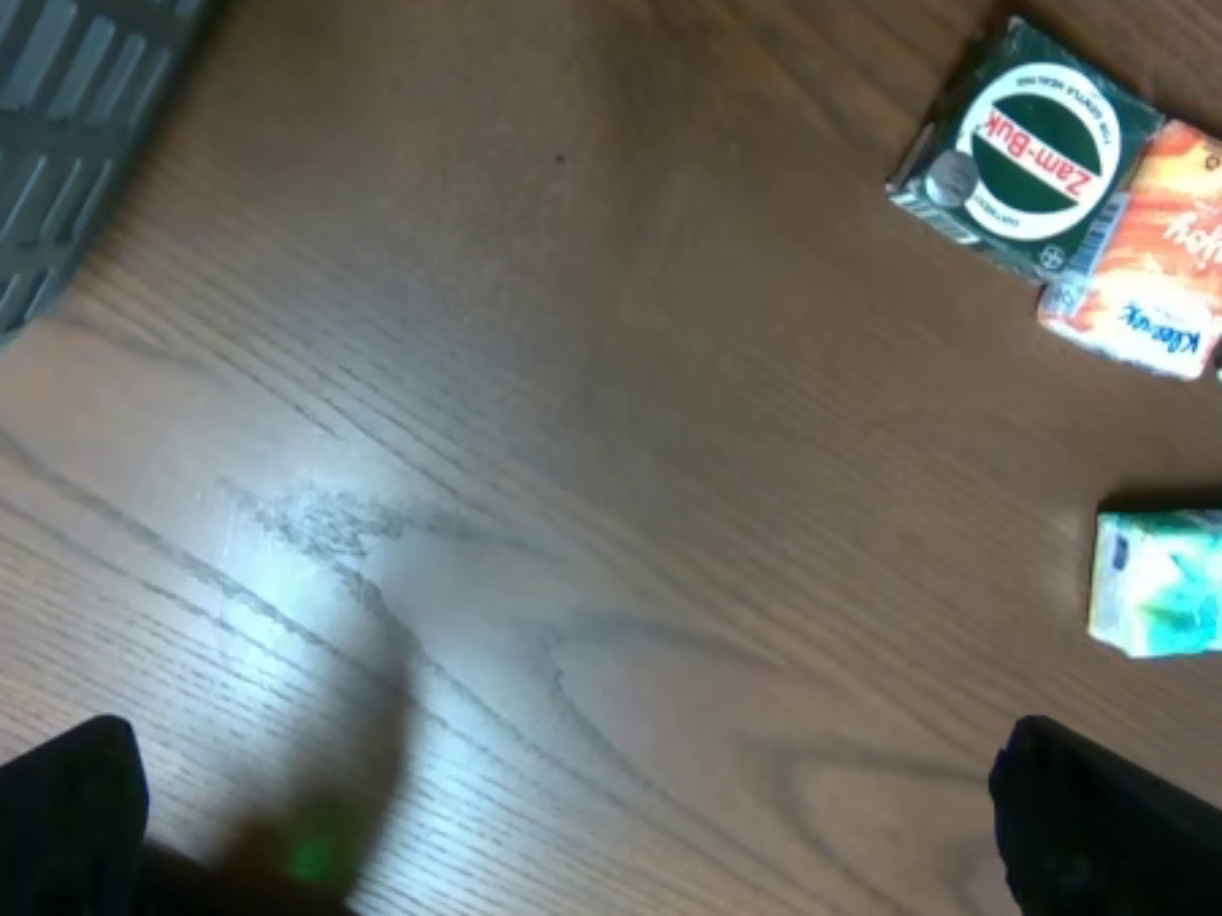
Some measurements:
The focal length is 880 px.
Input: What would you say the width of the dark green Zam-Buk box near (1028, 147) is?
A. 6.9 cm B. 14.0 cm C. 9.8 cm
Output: A
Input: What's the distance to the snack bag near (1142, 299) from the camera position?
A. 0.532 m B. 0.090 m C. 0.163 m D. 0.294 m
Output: D
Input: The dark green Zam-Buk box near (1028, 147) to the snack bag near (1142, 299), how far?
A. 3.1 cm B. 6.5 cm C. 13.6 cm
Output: B
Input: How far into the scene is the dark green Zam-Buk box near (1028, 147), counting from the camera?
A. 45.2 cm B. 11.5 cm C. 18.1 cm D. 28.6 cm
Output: D
